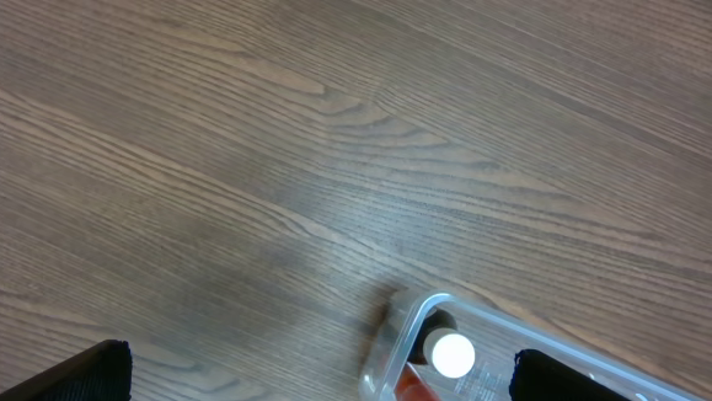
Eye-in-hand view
The jaws are nearer to one of the container seen at column 475, row 394 and the smaller dark bottle, namely the smaller dark bottle.
